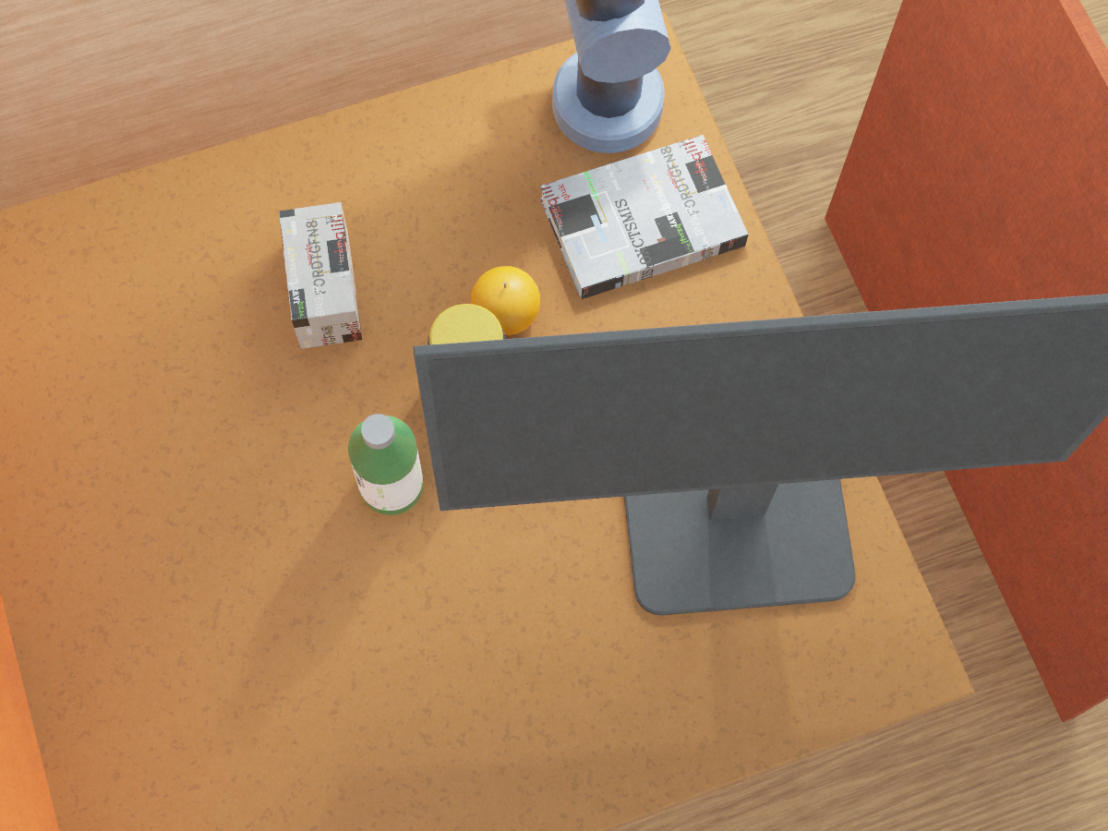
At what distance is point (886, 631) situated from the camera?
159.1cm

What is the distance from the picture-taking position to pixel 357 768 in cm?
153.6

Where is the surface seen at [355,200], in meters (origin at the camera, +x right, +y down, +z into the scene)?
(-0.215, -0.233, 1.754)

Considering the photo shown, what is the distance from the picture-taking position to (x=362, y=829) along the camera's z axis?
151.6 cm

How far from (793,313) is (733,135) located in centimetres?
98.1

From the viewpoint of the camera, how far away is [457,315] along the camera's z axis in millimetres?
1567

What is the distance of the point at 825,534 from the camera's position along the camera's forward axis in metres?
1.62

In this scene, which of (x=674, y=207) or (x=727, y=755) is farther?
(x=674, y=207)

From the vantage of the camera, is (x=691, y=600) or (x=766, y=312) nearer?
(x=691, y=600)

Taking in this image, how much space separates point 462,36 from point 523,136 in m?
0.29

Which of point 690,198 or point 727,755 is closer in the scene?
point 727,755

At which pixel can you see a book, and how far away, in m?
(643, 216), 1.722 m

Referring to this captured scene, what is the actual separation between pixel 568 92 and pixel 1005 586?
1.04 m

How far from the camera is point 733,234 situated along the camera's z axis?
171.6cm

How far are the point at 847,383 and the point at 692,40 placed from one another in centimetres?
154.5

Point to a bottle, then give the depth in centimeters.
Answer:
[386, 464], 151.3 centimeters

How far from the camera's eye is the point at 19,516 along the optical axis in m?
1.62

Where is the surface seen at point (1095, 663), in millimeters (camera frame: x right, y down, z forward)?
(708, 324, 2117)

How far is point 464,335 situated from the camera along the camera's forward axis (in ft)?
5.12
